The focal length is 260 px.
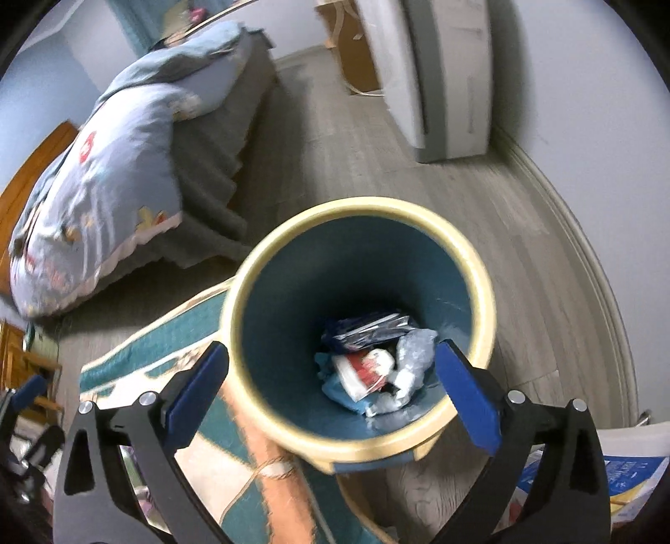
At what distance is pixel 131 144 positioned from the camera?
0.874ft

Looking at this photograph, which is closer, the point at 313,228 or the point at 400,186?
the point at 313,228

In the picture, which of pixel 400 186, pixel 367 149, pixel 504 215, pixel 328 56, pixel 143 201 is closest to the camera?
pixel 143 201

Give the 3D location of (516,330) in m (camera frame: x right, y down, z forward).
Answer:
(0.343, 0.105, 0.380)

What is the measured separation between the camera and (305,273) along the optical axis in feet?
1.056

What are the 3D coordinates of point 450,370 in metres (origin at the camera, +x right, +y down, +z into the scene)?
(0.048, 0.039, 0.092)

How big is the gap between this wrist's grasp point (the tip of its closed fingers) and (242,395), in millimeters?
130

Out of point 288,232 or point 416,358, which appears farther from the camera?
point 416,358

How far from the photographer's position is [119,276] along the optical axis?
23.05 inches

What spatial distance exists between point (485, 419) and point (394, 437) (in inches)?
4.76

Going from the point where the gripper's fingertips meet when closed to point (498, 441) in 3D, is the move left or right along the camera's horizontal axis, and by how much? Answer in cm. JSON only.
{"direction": "right", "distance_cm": 4.6}

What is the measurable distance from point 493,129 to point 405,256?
2.027 feet

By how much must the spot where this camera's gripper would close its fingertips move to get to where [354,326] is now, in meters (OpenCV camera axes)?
(0.036, 0.046, 0.270)

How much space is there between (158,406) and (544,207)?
2.351ft

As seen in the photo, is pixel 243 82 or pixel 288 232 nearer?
pixel 288 232

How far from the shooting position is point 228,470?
19.5 centimetres

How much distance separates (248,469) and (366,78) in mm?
1317

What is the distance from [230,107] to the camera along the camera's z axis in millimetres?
676

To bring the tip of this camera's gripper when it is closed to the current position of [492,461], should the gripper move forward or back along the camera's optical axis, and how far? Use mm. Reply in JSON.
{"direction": "back", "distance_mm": 87}

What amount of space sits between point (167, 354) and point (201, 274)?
42.9 centimetres

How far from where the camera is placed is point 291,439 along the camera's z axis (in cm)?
17.3

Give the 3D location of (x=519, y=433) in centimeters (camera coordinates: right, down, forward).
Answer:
(5.3, 4.5, 4.8)

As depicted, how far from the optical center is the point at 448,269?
24.0cm

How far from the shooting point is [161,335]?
12.08 inches

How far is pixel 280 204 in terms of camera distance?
0.717 metres

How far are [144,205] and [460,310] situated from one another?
17.65 inches

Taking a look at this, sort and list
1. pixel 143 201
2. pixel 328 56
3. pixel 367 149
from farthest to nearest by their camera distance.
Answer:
pixel 328 56 → pixel 367 149 → pixel 143 201
